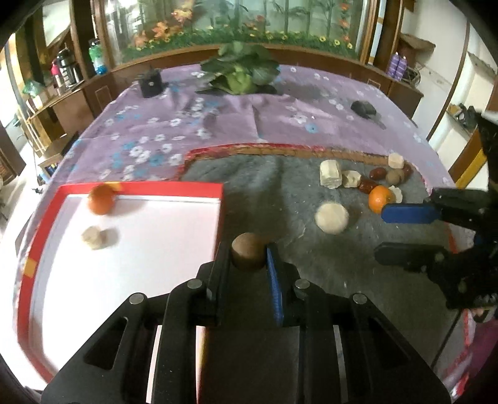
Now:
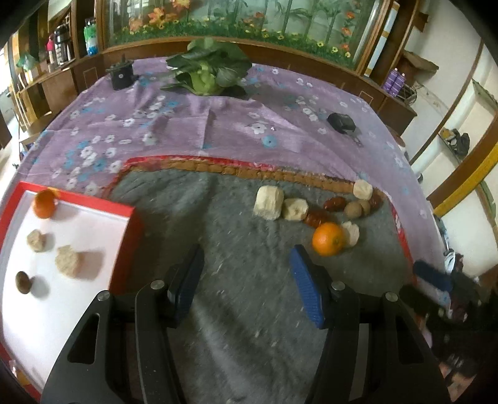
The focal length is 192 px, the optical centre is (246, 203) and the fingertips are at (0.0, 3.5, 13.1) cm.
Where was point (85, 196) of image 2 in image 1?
[160, 181]
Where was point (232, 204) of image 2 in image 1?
[299, 179]
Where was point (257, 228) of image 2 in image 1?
[324, 196]
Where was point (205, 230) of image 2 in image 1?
[283, 202]
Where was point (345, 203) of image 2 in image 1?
[385, 172]
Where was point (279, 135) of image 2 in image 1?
[319, 123]
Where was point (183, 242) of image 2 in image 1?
[267, 214]
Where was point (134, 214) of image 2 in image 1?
[222, 192]
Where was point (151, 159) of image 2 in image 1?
[215, 149]
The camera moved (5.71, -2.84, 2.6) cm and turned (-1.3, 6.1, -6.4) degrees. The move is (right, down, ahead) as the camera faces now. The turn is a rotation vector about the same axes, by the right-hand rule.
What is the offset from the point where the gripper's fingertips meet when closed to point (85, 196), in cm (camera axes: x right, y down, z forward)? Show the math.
In image 1: (160, 181)
Lens distortion: too large to triangulate
Depth by eye ≈ 13.9 cm
Right of the camera ≈ -15.9 cm
Down from the camera ≈ -0.7 cm
Offset = (right, down, depth) − fingertips = (-15.9, -0.7, 13.9) − (0.0, 3.5, 13.1) = (-15.9, -4.2, 0.8) cm
Between the fingers? no
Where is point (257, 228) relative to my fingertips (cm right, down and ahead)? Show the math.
In image 1: (324, 196)
Lens distortion: too large to triangulate
Depth by eye ≈ 18.9 cm
Right of the camera = (x − centre x) × depth ÷ focal length = (257 − 246) × 18.9 ÷ 192 = 1.1 cm
Down from the camera = (y − centre y) × depth ÷ focal length = (228 − 203) × 18.9 ÷ 192 = 2.5 cm
Offset = (right, down, depth) − fingertips = (1.1, 2.5, 18.9) − (0.0, 3.5, 13.1) = (1.1, -1.0, 5.8) cm
Between the fingers? no
